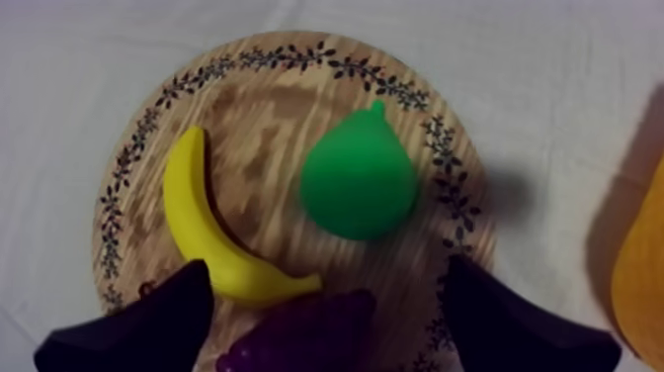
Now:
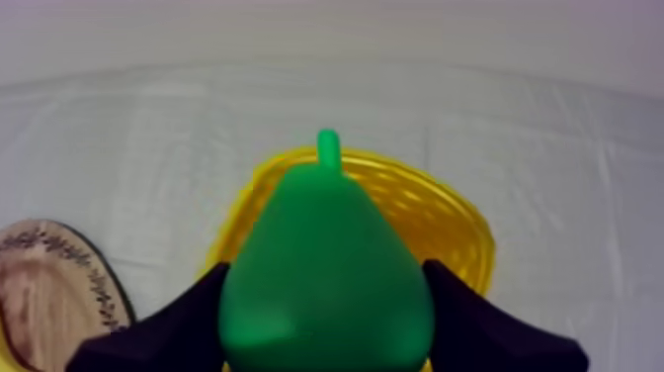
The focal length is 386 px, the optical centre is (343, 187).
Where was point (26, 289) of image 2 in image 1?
[270, 129]
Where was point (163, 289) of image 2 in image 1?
[531, 166]
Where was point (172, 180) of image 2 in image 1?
[543, 39]
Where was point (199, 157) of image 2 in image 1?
[572, 26]
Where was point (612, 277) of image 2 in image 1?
out of view
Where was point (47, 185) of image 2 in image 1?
out of view
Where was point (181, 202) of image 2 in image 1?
[556, 67]
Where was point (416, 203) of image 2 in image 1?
out of view
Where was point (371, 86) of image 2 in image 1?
out of view
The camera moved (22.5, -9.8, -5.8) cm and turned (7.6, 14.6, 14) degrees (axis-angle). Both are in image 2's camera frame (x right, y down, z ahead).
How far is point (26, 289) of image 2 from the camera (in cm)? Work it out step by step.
Match in image 1: (270, 129)
Lens distortion: too large to triangulate
Depth ~ 30.4 cm
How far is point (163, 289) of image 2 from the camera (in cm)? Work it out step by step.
Match in image 1: (531, 166)
Lens distortion: too large to triangulate
Depth ~ 31.8 cm
